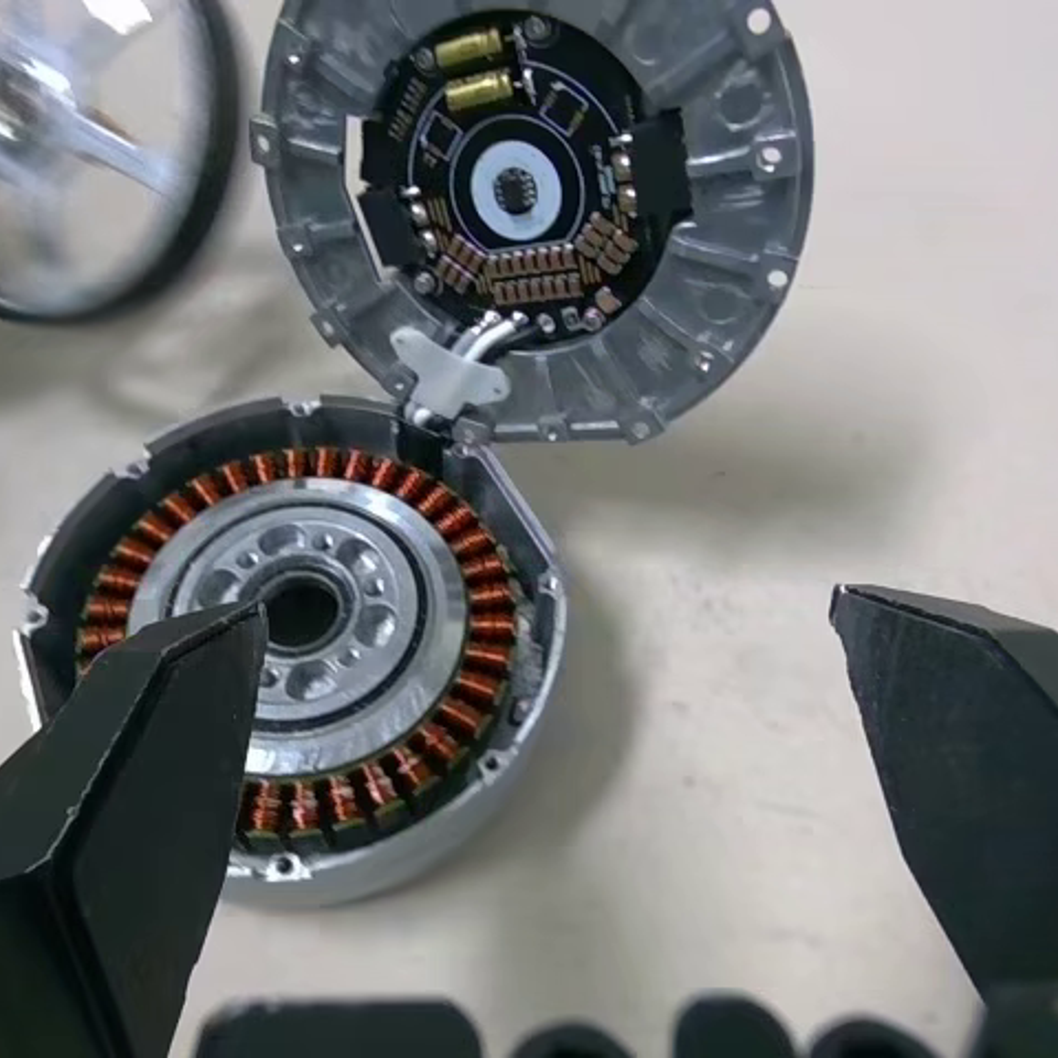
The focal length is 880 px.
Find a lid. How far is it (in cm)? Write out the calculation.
Location: (541, 219)
Endpoints: (276, 221), (805, 221)
Apparent size = 805 - 276 = 529 px
True size ≈ 9.0 cm
Depth = focal length × true size / apparent size = 880 × 9.0 / 529 = 15.0 cm
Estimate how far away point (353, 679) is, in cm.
14.4
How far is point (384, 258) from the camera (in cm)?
15.8
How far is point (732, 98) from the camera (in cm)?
11.9
